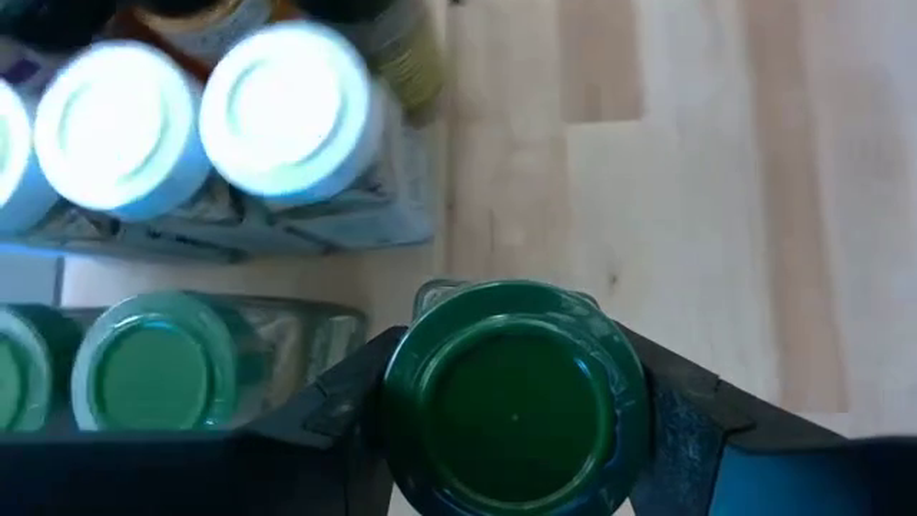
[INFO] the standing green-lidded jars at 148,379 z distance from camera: 10 centimetres.
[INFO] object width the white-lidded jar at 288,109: 4 centimetres.
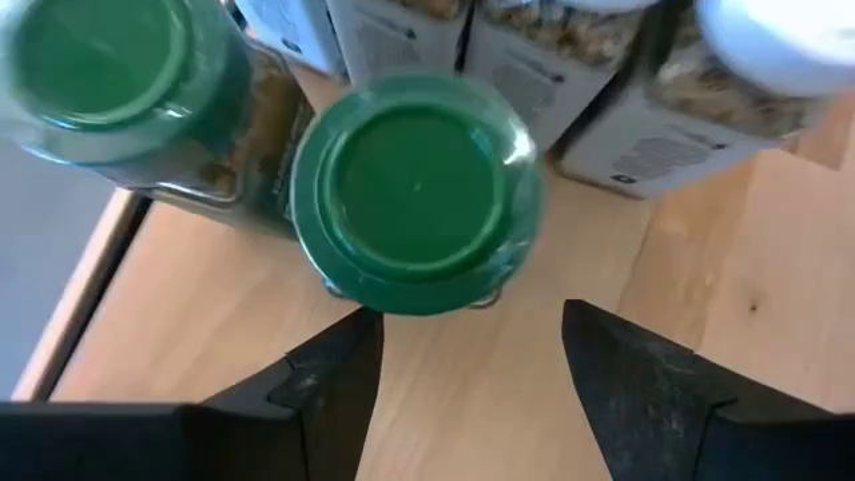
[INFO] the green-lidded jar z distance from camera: 8 centimetres.
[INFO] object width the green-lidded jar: 5 centimetres.
